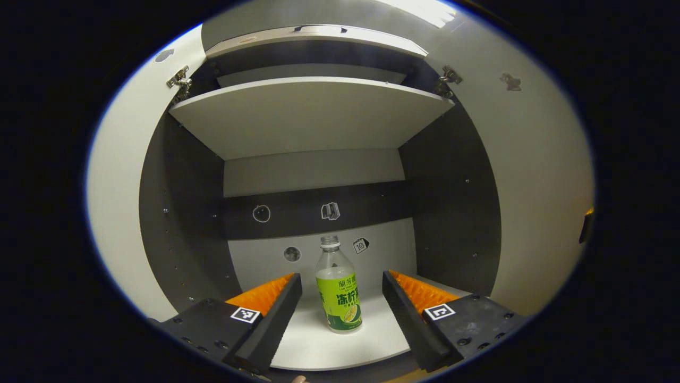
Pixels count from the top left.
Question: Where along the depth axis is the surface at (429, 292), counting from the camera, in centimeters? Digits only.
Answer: 8.8

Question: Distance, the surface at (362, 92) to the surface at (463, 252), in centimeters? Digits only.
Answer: 38.7

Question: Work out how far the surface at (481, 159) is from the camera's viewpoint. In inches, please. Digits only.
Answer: 8.1

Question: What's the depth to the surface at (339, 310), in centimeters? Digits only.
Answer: 20.4

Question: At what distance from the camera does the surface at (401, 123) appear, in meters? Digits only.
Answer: 0.325

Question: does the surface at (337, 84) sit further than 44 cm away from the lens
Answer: No

